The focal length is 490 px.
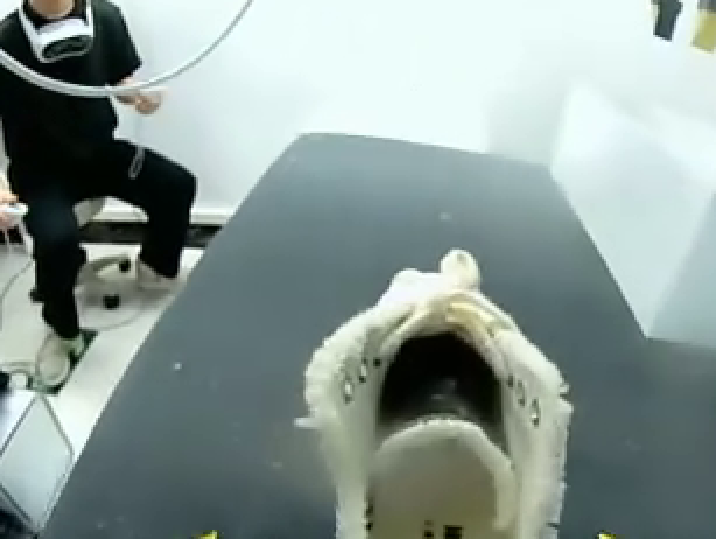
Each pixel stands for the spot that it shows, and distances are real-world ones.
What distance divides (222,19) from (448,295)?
1.480 metres

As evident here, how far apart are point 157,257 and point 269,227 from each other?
3.958ft

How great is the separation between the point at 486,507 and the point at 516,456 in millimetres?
27

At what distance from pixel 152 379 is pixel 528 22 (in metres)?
1.395

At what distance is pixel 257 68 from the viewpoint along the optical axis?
57.69 inches

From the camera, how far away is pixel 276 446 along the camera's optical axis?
0.249 m

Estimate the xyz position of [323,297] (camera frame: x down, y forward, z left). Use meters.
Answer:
(0.020, 0.366, 0.026)

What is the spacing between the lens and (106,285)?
1609 mm

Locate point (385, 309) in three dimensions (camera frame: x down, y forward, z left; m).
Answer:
(0.017, 0.206, -0.012)

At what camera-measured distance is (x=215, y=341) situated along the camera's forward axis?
31.9cm

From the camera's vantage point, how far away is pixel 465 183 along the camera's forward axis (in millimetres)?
583

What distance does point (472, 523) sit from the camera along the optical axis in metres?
0.180

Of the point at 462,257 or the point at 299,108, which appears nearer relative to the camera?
the point at 462,257

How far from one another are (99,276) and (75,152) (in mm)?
625

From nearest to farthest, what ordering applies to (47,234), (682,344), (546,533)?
(546,533) < (682,344) < (47,234)

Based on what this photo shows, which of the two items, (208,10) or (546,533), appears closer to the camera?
(546,533)

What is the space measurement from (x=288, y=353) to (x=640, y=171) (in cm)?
34.6

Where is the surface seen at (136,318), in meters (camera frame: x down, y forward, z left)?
(0.128, 1.484, 0.719)

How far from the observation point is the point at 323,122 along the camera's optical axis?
5.097 feet

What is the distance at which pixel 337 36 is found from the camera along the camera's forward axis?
1382 millimetres

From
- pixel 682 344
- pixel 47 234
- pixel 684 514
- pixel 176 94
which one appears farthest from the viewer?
pixel 176 94

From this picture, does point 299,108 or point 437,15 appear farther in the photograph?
point 299,108

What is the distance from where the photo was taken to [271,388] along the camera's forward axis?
286 mm
